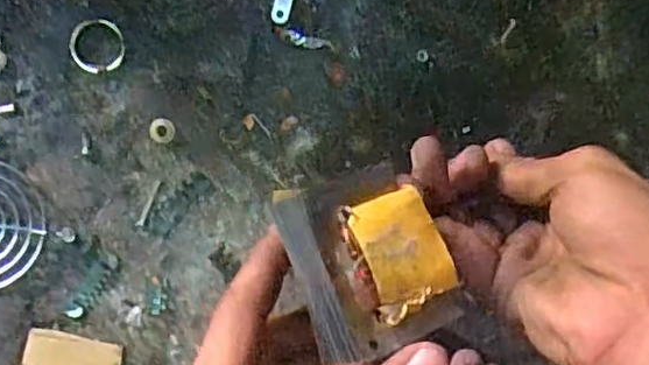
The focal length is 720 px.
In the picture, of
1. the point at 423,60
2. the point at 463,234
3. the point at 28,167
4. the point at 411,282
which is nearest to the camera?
the point at 411,282

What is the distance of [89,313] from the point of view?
0.407 m

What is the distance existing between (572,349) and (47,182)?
0.973 ft

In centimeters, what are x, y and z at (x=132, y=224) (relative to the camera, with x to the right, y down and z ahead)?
(-11.2, 2.4, 41.5)

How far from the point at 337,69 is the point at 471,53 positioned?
89mm

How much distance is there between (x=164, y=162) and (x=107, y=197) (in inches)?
1.53

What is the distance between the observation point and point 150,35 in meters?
0.431

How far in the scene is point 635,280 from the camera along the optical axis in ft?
0.828

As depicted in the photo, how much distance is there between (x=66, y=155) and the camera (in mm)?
413

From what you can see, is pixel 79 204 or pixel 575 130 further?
pixel 575 130

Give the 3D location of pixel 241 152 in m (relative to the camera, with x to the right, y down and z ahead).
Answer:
(-0.050, -0.018, 0.435)

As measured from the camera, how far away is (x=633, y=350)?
0.808 ft

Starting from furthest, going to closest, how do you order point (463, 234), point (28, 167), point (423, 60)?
point (423, 60)
point (28, 167)
point (463, 234)

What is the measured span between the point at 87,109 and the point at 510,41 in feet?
0.872

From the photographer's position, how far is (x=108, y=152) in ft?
1.372

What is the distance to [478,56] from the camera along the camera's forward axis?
18.17 inches

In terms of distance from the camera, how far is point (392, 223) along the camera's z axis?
26.7cm

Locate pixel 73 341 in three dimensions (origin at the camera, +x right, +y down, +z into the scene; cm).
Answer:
(-14.1, 8.9, 40.0)

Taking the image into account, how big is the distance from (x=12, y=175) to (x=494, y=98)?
0.295 m

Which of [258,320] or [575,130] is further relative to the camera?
[575,130]

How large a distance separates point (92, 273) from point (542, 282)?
0.830ft

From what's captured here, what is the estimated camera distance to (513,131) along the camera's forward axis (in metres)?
0.459

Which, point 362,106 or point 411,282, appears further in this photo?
point 362,106
